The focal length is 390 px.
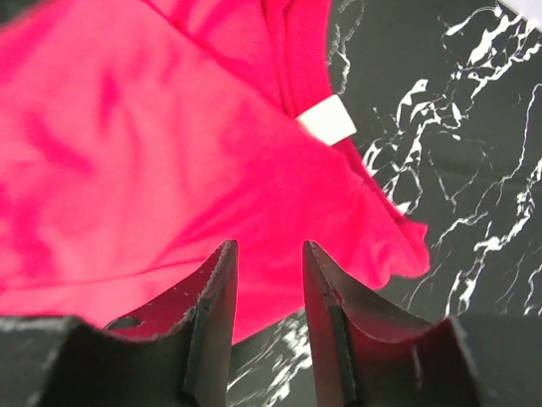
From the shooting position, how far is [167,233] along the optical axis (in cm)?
23.4

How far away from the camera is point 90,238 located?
0.232m

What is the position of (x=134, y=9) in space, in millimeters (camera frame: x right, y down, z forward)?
(-75, -106, 210)

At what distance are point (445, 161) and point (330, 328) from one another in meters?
0.226

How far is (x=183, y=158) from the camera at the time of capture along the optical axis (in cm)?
23.2

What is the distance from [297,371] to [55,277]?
175mm

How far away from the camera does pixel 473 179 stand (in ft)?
0.904

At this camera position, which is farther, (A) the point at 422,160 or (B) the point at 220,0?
(A) the point at 422,160

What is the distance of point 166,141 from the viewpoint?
9.08 inches

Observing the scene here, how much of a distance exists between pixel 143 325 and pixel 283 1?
0.209 meters

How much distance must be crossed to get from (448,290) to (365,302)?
9.19 inches

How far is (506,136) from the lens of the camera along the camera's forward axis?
273 millimetres

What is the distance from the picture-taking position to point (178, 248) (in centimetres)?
23.6

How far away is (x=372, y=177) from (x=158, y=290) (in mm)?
156

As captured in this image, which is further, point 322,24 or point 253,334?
point 253,334

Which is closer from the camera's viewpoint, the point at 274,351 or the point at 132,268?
the point at 132,268

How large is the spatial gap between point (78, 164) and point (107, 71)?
5.6 cm

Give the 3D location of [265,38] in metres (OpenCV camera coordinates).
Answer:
(-0.004, -0.097, 0.227)

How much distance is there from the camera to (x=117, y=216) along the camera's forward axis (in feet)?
0.761

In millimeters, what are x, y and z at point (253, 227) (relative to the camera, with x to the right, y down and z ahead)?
(-11, 15, 239)

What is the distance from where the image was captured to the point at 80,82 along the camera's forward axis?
218 millimetres
